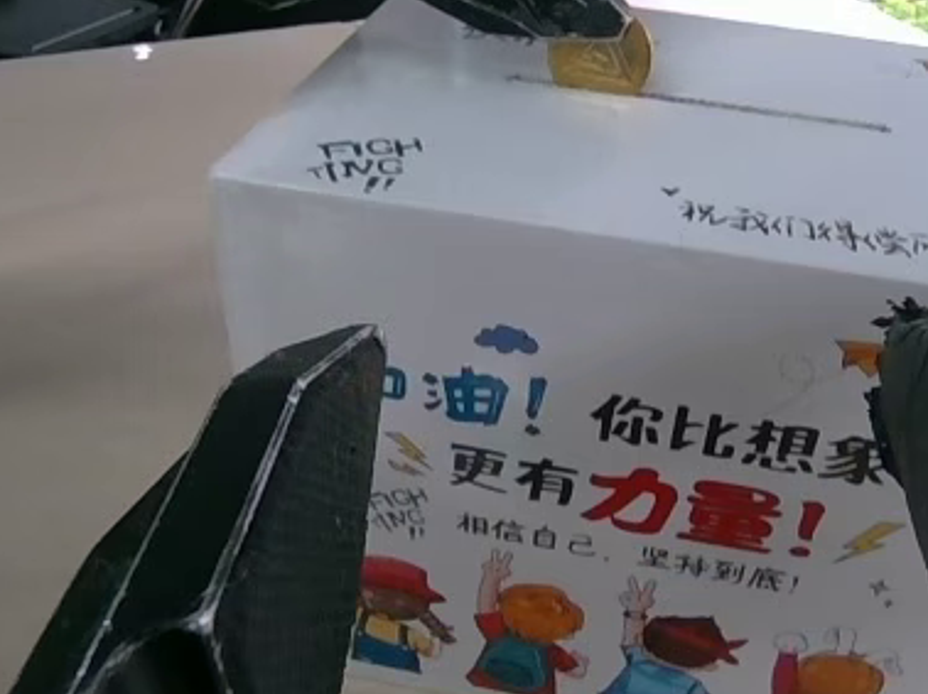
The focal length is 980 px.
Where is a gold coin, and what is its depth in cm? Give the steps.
Position in the image: (602, 60)
Opposite edges: (548, 56), (651, 56)
Apparent size = 651 - 548 = 103 px
Actual size ≈ 2.3 cm
Depth = focal length × actual size / apparent size = 980 × 2.3 / 103 = 21.9 cm
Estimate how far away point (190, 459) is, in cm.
7.1
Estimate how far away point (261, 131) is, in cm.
18.4
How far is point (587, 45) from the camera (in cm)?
21.4
